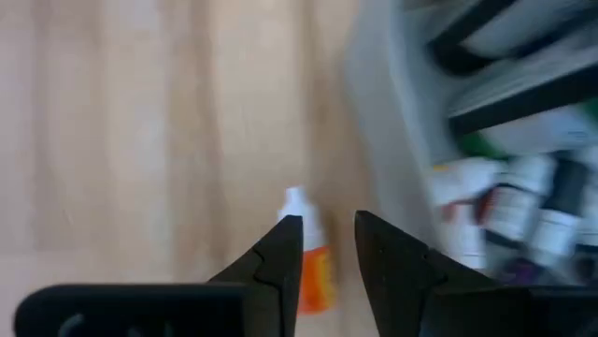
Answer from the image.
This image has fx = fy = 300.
Could you estimate how far the bottle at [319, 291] is from the gripper's fingertips in each direction? Please give signed x, y, z in mm, where the axes are x right, y down, z forward.
(-3, 33, 19)
